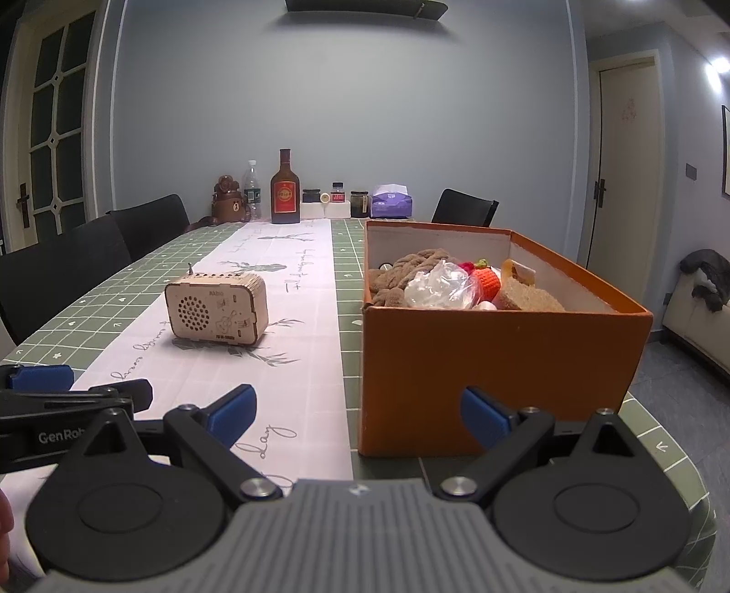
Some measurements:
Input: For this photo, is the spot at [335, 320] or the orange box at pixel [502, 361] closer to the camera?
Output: orange box at pixel [502, 361]
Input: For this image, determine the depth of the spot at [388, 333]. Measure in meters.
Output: 0.183
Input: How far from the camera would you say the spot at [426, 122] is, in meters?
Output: 1.160
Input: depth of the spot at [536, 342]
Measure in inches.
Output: 7.3
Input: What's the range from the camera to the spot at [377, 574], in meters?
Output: 0.036
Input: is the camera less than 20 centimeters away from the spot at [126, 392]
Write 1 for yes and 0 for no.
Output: 1
